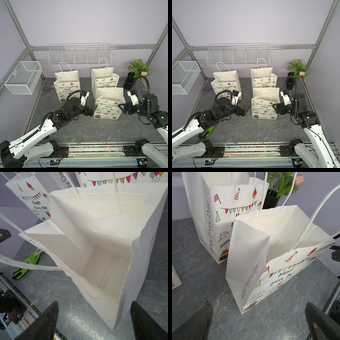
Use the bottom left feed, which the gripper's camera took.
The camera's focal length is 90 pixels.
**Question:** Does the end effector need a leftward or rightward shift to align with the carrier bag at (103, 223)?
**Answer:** Right.

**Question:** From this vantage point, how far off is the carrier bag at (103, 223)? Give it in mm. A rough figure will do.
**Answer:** Approx. 210 millimetres.

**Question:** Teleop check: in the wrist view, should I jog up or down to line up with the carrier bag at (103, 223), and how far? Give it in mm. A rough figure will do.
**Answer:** 51 millimetres up.

